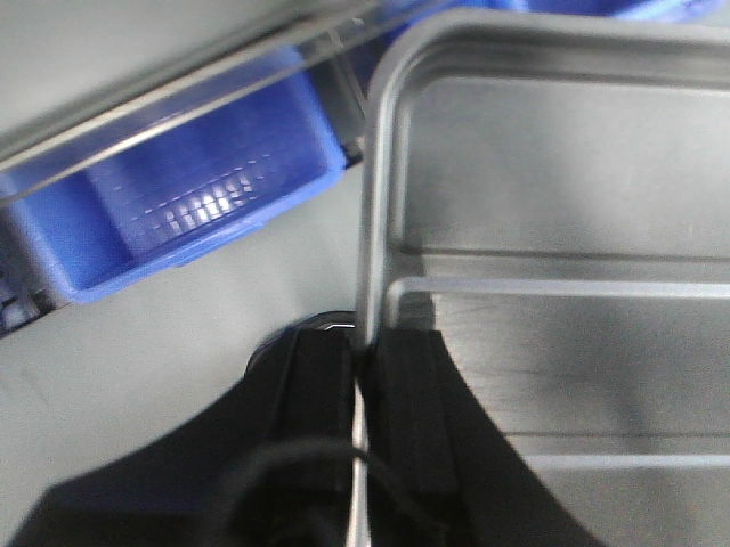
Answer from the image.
What is the range offset of the smaller blue bin at 183,204 behind the surface at 395,246?
Answer:
27.3 inches
Going by depth from the camera, is the surface at 617,451 the nearer one relative to the surface at 210,194?
Answer:
yes
Which lies at a shorter distance from the camera: the surface at 246,136 or the surface at 639,407?
Answer:
the surface at 639,407
How far is the surface at 639,407 away from the smaller blue bin at 183,204?
Answer:
29.9 inches
